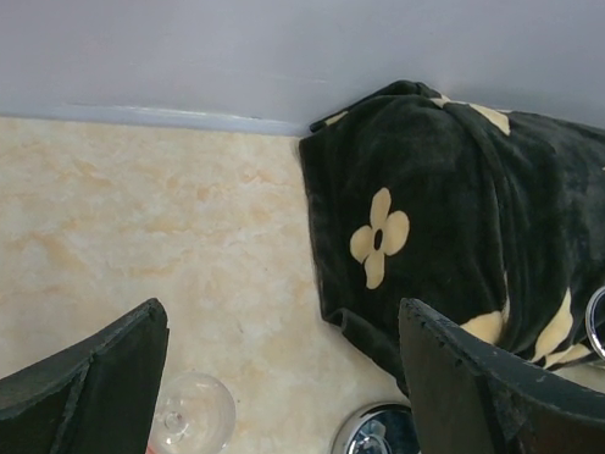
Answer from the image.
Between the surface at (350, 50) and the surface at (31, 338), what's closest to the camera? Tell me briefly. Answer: That would be the surface at (31, 338).
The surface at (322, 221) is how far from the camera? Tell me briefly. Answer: The surface at (322, 221) sits about 24.1 inches away.
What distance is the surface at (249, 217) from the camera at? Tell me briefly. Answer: Its depth is about 23.0 inches.
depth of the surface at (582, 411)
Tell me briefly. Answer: About 2.6 inches.
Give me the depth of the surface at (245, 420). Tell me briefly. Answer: Depth: 19.3 inches.
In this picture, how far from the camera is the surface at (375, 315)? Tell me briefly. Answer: It's about 21.5 inches away.
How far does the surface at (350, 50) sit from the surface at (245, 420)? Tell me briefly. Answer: They're about 16.7 inches apart.
